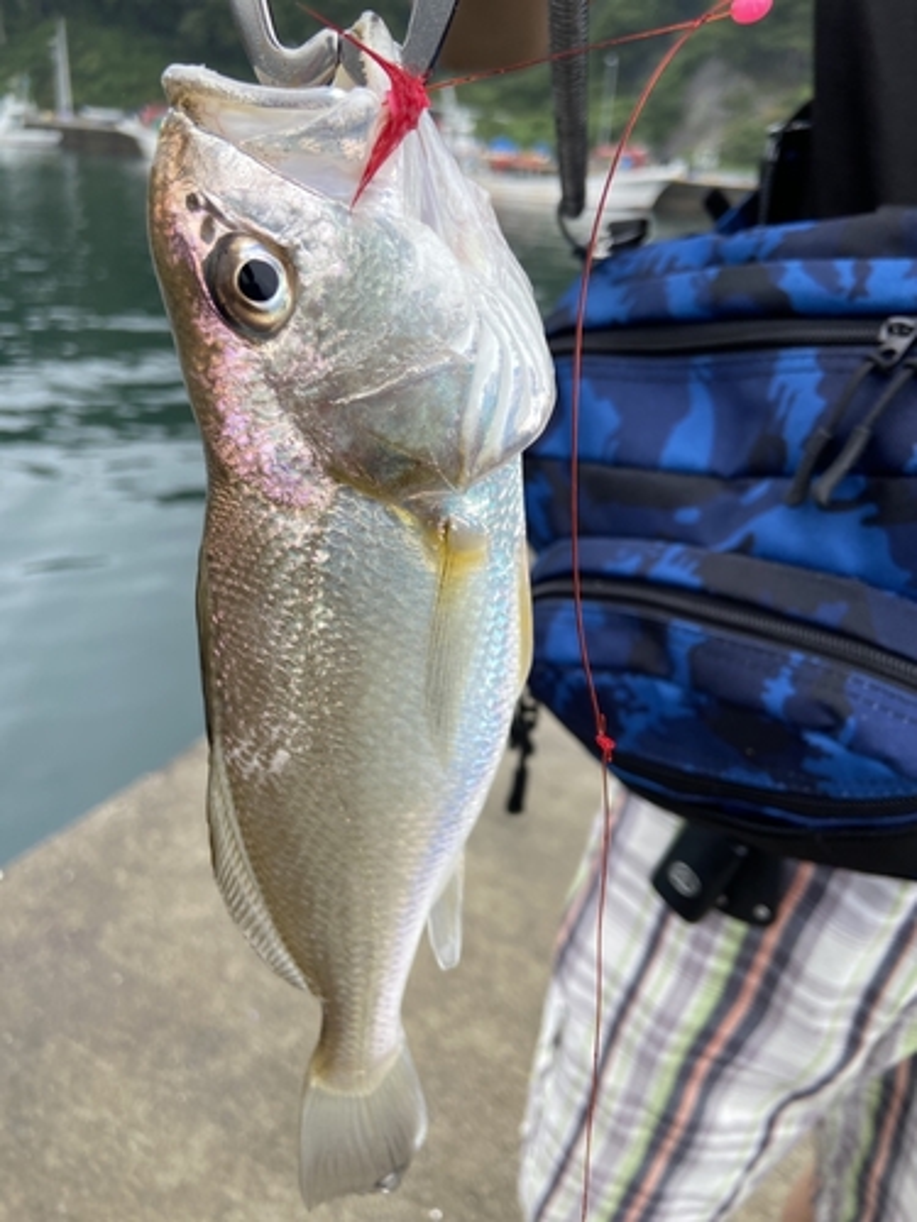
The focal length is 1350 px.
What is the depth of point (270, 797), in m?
0.308
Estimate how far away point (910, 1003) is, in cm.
37.2
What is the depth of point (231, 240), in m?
0.277
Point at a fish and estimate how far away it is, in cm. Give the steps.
Position in the image: (346, 553)
Edge pixels: (355, 25), (375, 1189)
Apparent span = √((375 − 355)² + (1189 − 25)²) = 1164 px
True span ≈ 25.0 cm
Depth = focal length × true span ÷ apparent span = 1350 × 25.0 ÷ 1164 = 29.0 cm
